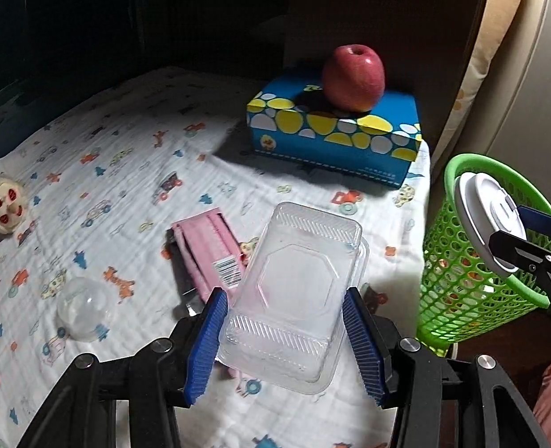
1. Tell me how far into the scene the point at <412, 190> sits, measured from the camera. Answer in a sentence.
The distance from the camera to the point at <412, 190> is 0.339m.
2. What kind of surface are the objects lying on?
They are lying on a flat surface covered with a white cloth that has a small colourful print.
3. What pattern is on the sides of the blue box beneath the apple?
The sides have rows of yellow and white round dots.
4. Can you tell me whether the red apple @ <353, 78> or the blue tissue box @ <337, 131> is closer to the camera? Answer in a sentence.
Looking at the red apple @ <353, 78> and the blue tissue box @ <337, 131>, the camera sits closer to the red apple.
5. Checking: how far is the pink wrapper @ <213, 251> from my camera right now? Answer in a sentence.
In camera coordinates, the pink wrapper @ <213, 251> has a depth of 0.266m.
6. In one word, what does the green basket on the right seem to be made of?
Plastic
